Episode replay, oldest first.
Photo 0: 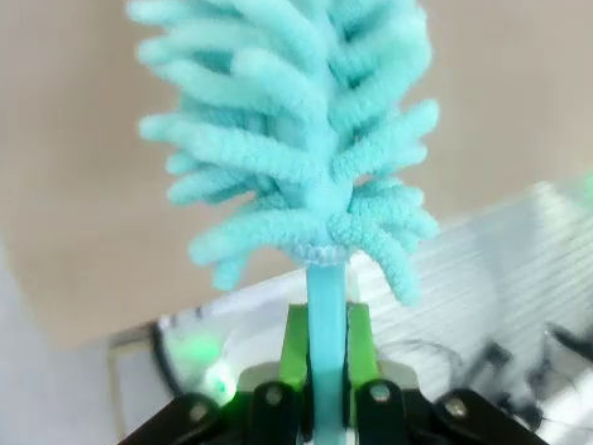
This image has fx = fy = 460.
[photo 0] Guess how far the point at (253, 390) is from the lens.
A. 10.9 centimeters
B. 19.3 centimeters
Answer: A. 10.9 centimeters
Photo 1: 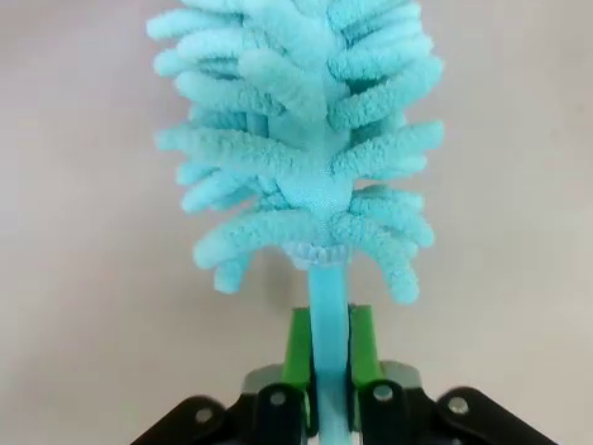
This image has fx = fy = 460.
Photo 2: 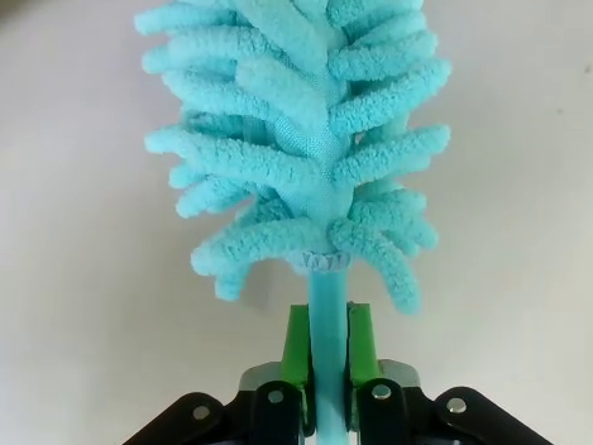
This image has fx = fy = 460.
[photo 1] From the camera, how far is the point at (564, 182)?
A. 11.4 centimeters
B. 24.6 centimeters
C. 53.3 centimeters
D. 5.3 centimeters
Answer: B. 24.6 centimeters
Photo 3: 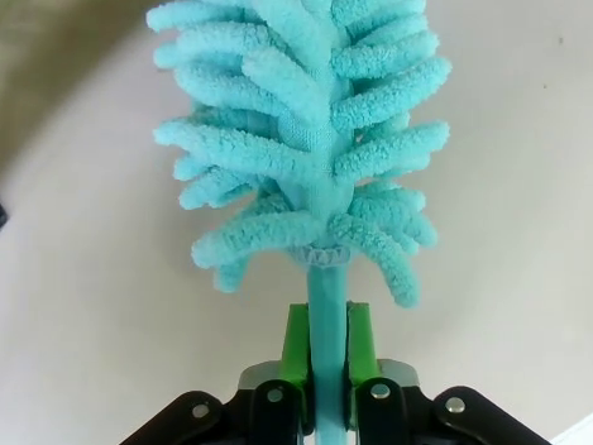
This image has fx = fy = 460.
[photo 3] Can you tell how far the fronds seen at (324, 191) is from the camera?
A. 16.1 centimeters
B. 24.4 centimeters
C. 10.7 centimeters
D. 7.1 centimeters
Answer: C. 10.7 centimeters
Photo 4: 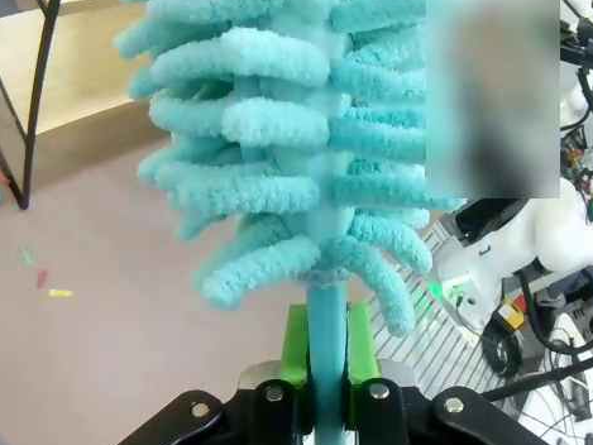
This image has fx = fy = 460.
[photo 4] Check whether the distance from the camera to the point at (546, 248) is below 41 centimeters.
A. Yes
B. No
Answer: B. No
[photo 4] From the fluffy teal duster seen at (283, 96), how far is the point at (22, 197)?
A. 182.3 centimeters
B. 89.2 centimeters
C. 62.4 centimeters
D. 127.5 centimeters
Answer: C. 62.4 centimeters
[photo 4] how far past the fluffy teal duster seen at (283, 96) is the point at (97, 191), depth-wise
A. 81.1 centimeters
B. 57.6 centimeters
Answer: B. 57.6 centimeters
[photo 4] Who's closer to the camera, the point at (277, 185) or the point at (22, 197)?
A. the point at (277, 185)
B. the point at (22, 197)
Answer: A. the point at (277, 185)
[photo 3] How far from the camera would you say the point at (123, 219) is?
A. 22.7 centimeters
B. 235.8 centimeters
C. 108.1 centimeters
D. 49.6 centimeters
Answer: A. 22.7 centimeters
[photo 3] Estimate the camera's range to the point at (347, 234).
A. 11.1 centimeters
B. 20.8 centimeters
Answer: A. 11.1 centimeters
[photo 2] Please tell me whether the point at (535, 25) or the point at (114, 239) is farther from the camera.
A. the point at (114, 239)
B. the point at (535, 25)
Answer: A. the point at (114, 239)
